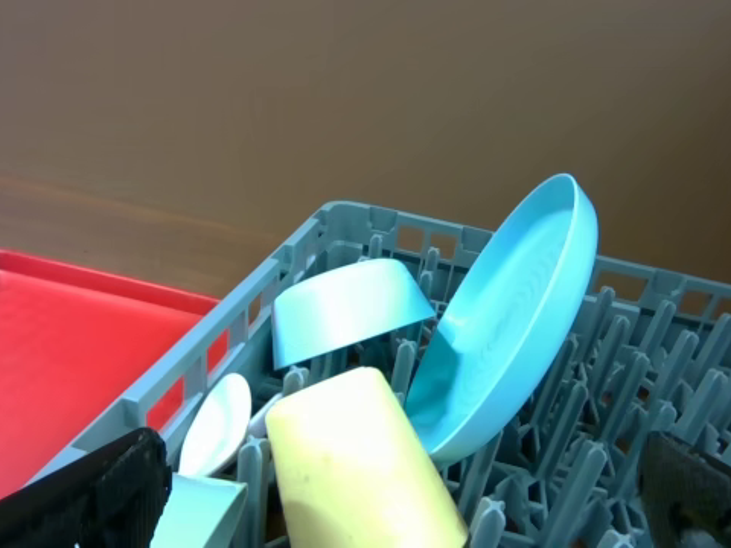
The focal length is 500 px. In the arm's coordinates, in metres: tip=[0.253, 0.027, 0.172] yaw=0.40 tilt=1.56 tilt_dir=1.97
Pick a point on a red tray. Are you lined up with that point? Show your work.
Red tray: pixel (46, 332)
Going straight down, the gripper lands: below the image
Offset right in the image ≈ -0.254 m
Offset up in the image ≈ 0.254 m
Image right, in the arm's axes = (cos(yaw), sin(yaw)) = (cos(0.40), sin(0.40)) = (0.921, 0.389)
Image up, in the arm's axes = (-sin(yaw), cos(yaw)) = (-0.389, 0.921)
Move = offset right × image right + offset up × image up = -0.254 × (0.921, 0.389) + 0.254 × (-0.389, 0.921) = (-0.333, 0.135) m
Target = tip + move = (0.253, 0.027) + (-0.333, 0.135) = (-0.080, 0.162) m
Distance to move = √((-0.333)² + 0.135²) = 0.359 m
Lined up (within 0.02 m)? 0.359 ≥ 0.02, so no
